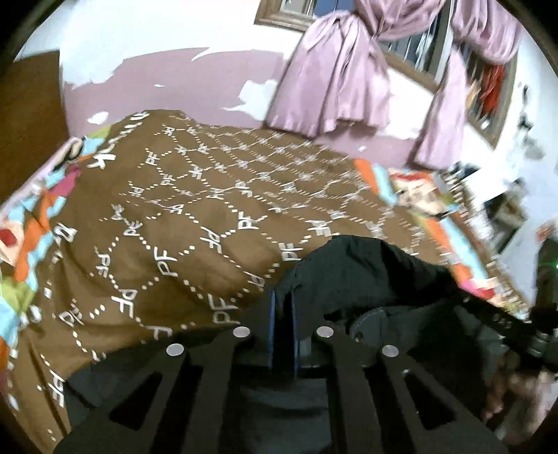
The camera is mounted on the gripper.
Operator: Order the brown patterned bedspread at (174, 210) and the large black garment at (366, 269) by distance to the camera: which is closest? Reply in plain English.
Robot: The large black garment is closer to the camera.
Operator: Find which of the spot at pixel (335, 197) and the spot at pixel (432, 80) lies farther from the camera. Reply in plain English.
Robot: That's the spot at pixel (432, 80).
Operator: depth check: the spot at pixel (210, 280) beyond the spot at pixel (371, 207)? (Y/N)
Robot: N
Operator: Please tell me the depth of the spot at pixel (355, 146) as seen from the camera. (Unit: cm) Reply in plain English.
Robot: It's about 86.9 cm away.
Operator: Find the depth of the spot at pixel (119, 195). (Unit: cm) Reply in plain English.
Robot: Close to 27.1 cm.
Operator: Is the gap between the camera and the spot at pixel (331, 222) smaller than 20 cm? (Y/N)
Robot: N
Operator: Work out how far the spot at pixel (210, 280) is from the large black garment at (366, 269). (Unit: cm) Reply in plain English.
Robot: approx 15.0 cm
